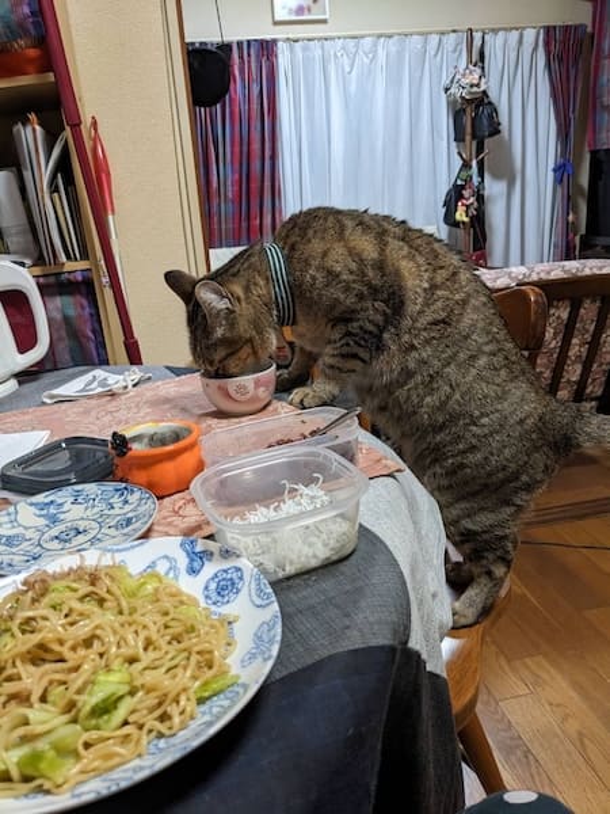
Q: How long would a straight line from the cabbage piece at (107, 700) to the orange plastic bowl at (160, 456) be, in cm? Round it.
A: 30 centimetres
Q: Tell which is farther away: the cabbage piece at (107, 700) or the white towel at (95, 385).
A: the white towel
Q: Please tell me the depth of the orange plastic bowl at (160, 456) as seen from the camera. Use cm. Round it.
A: 81 centimetres
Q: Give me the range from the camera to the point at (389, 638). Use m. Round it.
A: 0.60 metres
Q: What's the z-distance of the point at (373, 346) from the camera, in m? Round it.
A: 1.26 metres
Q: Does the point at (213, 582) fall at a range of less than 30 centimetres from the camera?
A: nope
